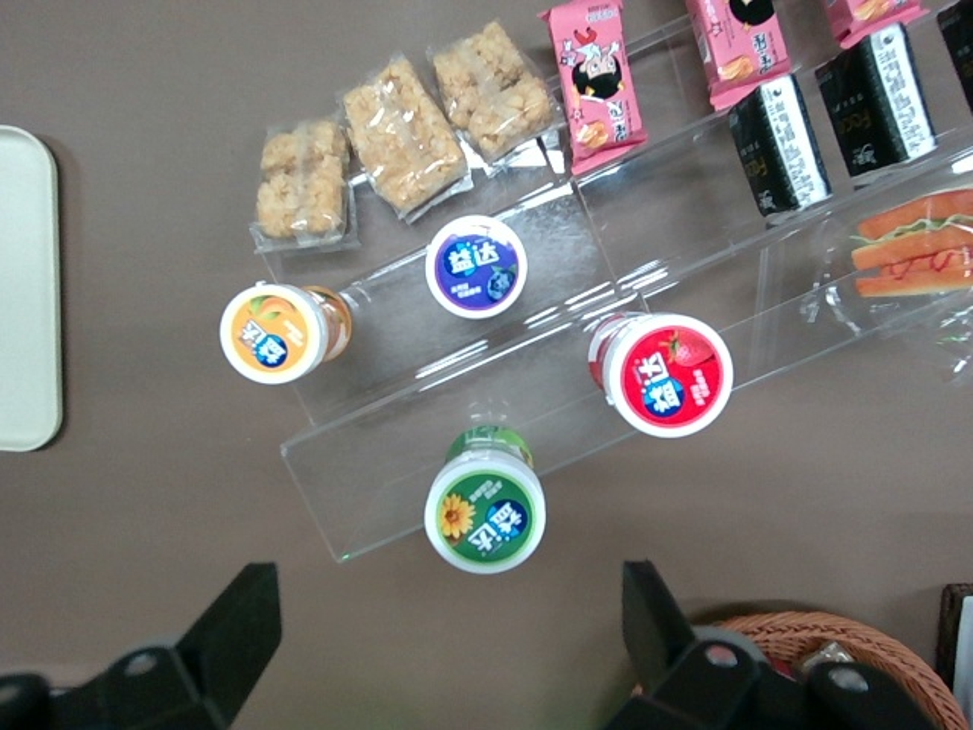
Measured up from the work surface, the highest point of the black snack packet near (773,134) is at 6 inches.
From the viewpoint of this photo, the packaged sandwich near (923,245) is 12 inches away.
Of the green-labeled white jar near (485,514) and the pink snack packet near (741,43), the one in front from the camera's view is the green-labeled white jar.
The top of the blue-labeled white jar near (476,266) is 7 inches above the work surface.
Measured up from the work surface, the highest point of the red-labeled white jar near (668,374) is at 9 inches.
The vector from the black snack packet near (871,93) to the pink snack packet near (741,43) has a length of 4 inches.
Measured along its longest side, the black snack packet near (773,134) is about 3 inches.
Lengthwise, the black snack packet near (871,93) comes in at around 3 inches.
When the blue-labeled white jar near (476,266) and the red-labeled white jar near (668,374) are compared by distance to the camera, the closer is the red-labeled white jar.
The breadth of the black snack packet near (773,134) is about 2 inches.
